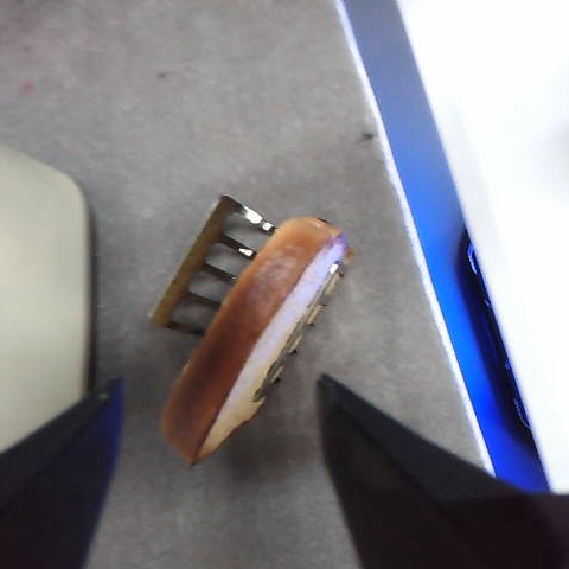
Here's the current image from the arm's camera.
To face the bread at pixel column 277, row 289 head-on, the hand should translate 1.9 cm to the right and 0.5 cm up.
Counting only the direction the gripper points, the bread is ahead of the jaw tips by 6.7 cm.
